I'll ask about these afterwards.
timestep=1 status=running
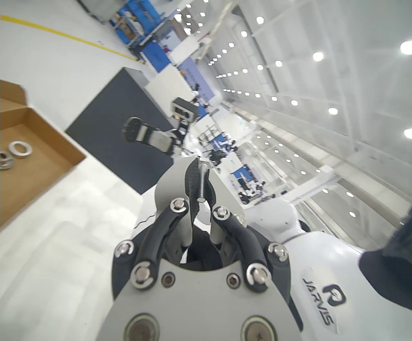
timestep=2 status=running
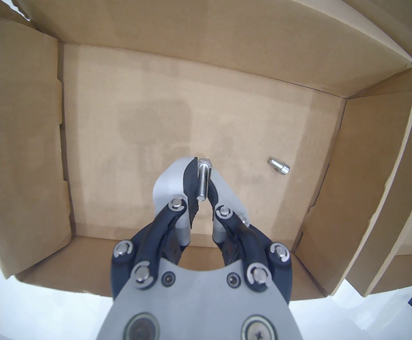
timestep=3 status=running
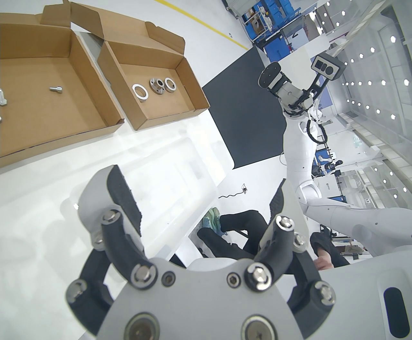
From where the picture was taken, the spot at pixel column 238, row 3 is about 4.3m away.
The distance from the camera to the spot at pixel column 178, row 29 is 2.2m.
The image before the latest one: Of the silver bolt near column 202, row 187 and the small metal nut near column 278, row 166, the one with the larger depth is the small metal nut.
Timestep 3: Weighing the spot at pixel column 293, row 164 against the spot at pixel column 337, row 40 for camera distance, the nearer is the spot at pixel column 293, row 164.
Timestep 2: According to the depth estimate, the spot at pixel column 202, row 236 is 0.2m from the camera.
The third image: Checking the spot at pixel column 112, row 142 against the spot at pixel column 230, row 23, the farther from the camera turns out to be the spot at pixel column 230, row 23.
